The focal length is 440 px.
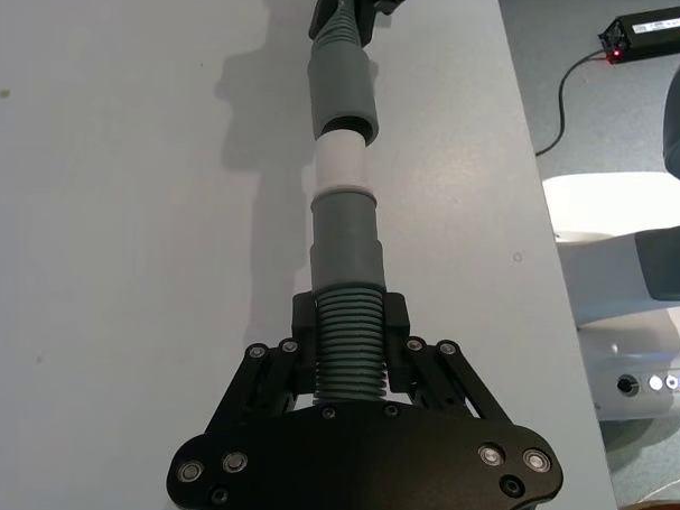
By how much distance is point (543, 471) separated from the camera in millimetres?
102

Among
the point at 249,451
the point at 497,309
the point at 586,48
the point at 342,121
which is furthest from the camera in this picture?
the point at 586,48

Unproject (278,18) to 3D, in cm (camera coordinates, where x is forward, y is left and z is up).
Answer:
(30.1, 4.2, 16.2)

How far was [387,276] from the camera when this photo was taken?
0.801ft

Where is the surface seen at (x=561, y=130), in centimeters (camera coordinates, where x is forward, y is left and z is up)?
(112.2, -56.5, 31.7)

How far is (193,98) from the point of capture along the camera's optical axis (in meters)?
0.28

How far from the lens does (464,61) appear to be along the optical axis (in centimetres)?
29.1

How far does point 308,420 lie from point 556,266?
199mm

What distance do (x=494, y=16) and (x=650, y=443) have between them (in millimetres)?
918

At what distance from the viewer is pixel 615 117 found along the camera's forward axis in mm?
1144

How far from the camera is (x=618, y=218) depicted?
766 mm

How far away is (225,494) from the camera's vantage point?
0.10 meters

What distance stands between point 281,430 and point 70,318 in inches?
6.92

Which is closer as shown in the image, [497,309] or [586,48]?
[497,309]

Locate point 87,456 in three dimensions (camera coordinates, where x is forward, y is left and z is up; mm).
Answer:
(207, 121, -97)

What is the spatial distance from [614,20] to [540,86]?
0.29 metres

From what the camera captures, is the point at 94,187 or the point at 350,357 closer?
the point at 350,357

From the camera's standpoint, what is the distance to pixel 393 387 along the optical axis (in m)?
0.15

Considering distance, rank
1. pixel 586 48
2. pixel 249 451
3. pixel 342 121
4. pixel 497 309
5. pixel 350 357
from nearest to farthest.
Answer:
pixel 249 451
pixel 350 357
pixel 342 121
pixel 497 309
pixel 586 48

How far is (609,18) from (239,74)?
4.525 ft

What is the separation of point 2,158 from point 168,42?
0.407 ft

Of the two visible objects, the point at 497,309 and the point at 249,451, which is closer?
the point at 249,451

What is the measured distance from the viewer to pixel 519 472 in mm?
100
